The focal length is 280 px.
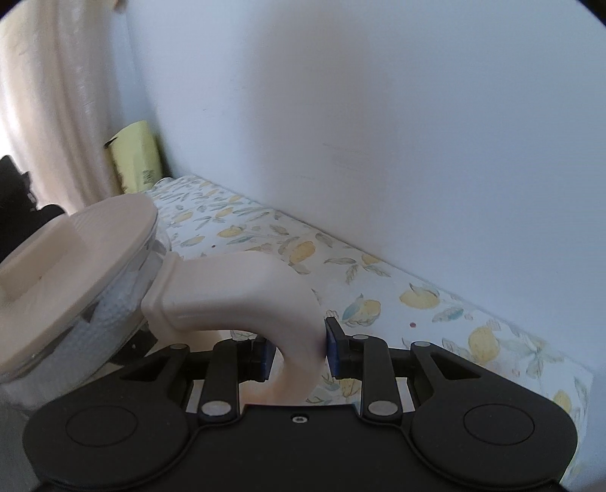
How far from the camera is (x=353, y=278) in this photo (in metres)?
0.312

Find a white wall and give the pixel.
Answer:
[379, 133]

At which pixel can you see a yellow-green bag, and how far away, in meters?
[135, 159], 0.847 meters

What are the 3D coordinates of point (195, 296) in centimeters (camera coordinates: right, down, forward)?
(-3.5, 1.1, 9.1)

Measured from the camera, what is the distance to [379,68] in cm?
21.4

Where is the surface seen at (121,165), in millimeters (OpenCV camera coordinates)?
(-675, -372, 890)

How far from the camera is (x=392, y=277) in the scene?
305 mm

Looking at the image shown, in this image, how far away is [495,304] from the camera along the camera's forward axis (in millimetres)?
229

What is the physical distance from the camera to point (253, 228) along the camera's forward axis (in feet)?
1.441

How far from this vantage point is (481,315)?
9.24 inches

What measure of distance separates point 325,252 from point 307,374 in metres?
0.252

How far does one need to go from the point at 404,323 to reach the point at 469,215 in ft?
0.383

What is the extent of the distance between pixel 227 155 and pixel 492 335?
1.785 feet

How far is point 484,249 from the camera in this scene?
220 millimetres

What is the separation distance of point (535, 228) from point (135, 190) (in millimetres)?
1068

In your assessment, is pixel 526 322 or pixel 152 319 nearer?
pixel 152 319

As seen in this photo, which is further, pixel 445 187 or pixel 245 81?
pixel 245 81

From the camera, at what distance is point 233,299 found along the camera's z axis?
0.092m

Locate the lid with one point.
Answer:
(76, 265)

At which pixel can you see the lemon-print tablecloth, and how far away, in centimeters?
(379, 288), 29.3 centimeters

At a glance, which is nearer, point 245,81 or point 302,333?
point 302,333
